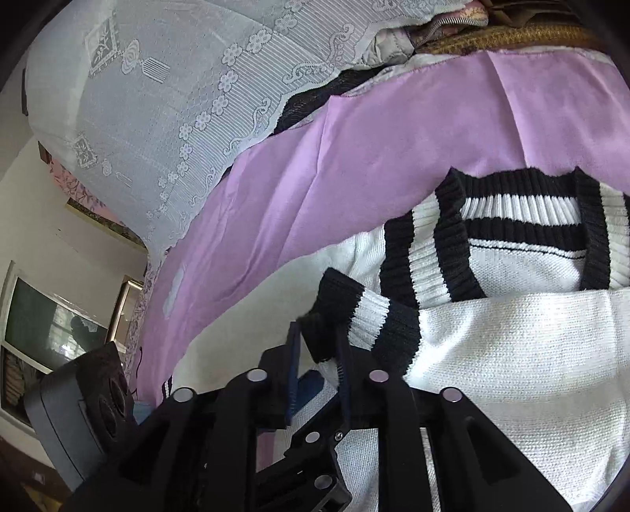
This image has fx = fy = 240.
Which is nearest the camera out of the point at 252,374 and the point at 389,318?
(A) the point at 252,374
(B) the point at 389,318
(A) the point at 252,374
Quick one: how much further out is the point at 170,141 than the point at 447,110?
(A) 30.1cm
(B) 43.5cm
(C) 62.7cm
(A) 30.1cm
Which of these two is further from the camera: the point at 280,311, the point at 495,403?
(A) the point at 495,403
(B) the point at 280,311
(B) the point at 280,311
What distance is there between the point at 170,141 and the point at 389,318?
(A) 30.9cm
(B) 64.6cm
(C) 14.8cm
(B) 64.6cm
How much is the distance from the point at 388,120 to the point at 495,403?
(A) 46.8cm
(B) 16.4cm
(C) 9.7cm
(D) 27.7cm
(D) 27.7cm
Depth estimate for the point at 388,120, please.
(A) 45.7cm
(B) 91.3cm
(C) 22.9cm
(C) 22.9cm
